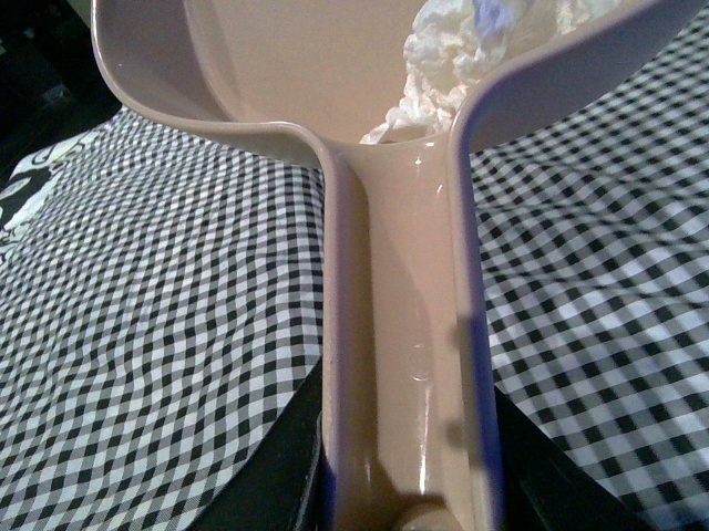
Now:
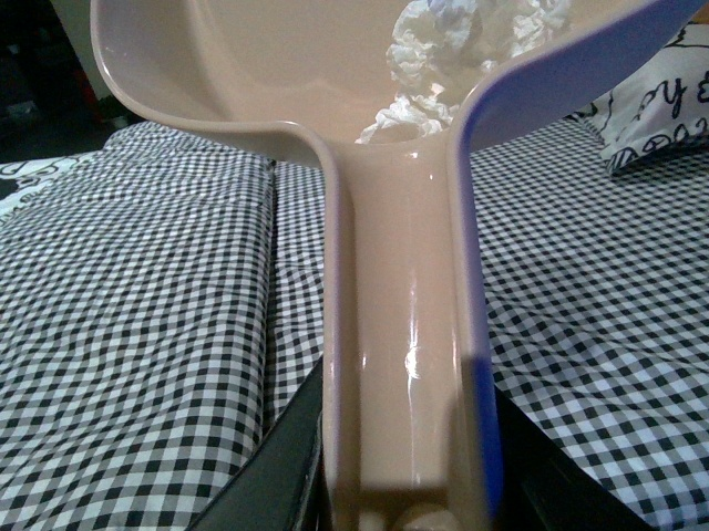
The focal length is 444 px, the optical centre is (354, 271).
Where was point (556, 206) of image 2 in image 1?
out of view
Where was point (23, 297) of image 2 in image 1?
[54, 307]
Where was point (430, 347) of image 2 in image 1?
moved
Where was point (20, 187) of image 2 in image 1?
[52, 174]
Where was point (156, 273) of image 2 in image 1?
[191, 251]
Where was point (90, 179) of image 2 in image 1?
[107, 149]
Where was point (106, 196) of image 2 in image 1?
[126, 165]
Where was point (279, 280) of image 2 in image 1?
hidden
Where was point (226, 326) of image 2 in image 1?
[288, 311]
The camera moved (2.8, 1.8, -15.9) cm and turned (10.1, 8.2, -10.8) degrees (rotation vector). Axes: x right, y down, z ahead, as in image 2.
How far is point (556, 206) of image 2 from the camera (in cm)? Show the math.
In image 1: out of view, so can't triangulate
Depth by eye ≈ 74.6 cm
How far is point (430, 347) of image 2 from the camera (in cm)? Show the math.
In image 1: it moved, so can't triangulate
Depth by eye ≈ 8.1 cm
